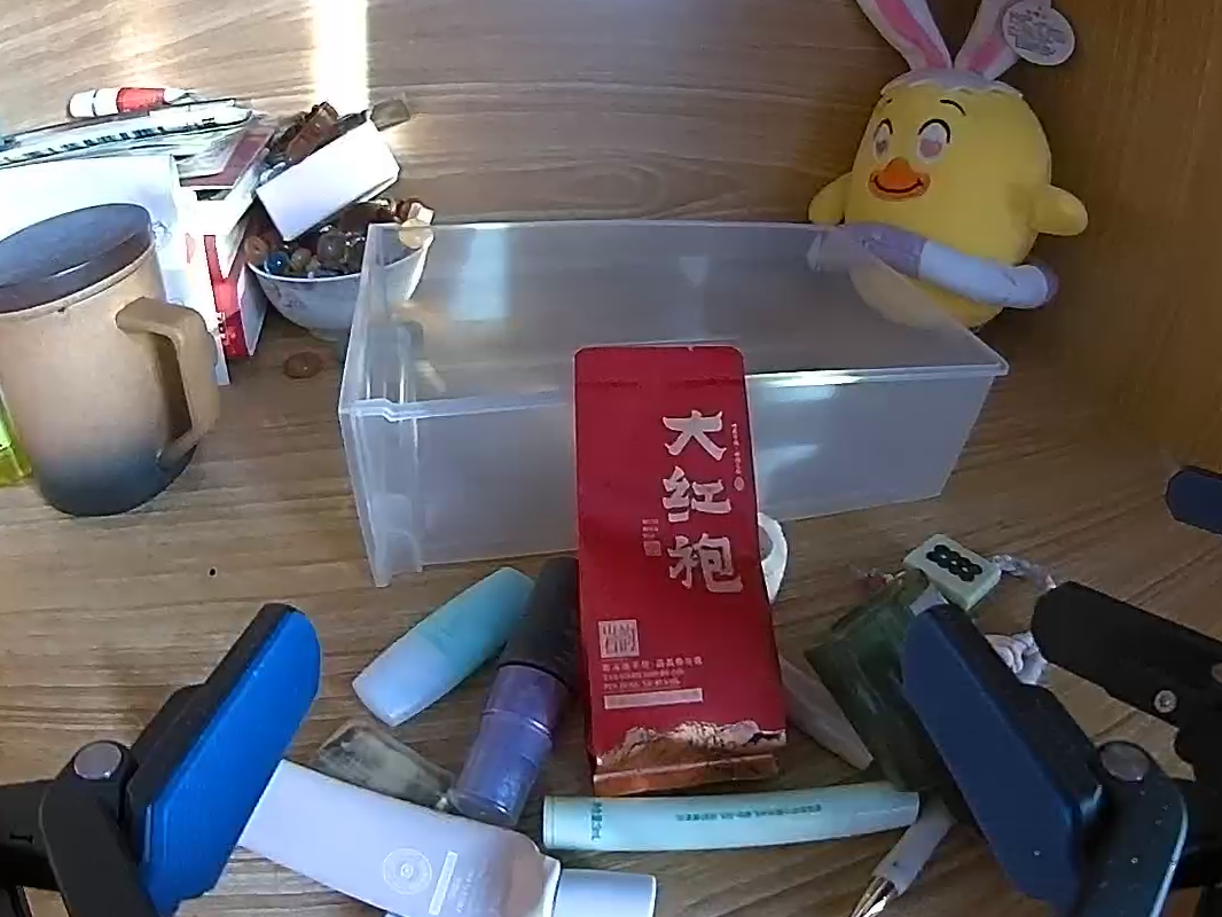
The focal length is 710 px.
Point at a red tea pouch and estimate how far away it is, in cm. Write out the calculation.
Pixel: (676, 565)
Endpoints: (579, 573), (761, 559)
Apparent size = sqrt((761 - 579)^2 + (573 - 559)^2) = 183 px
Actual size: about 5.0 cm
Depth = focal length * actual size / apparent size = 710 * 5.0 / 183 = 19.4 cm
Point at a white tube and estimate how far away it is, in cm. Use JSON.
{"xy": [430, 863], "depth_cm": 14.4}
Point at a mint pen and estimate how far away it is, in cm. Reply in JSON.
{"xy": [728, 820], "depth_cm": 16.4}
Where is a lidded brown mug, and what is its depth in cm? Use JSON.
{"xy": [86, 359], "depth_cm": 21.4}
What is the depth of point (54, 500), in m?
0.240
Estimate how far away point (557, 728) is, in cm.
18.8
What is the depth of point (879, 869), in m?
0.151
